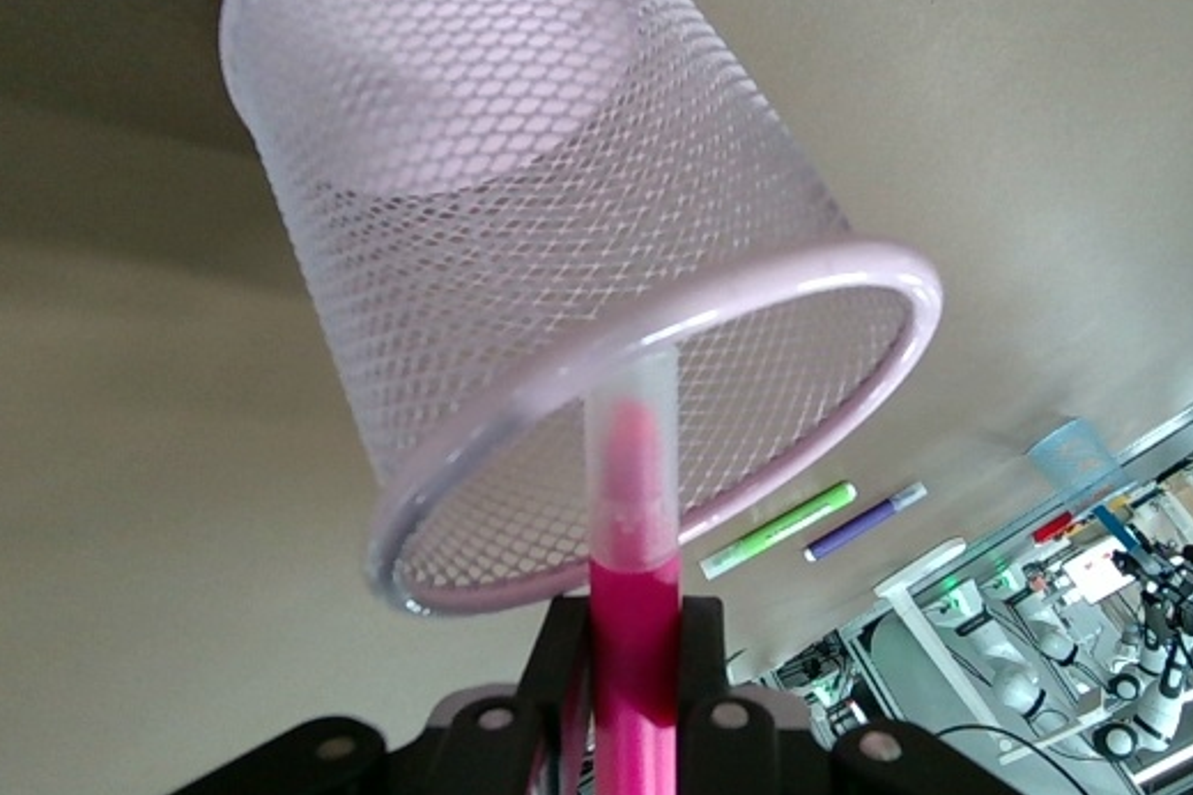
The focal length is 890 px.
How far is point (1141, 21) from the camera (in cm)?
30.6
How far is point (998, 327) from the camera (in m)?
0.544
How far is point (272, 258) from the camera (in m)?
0.199
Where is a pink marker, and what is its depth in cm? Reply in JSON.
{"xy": [633, 410], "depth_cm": 11.8}
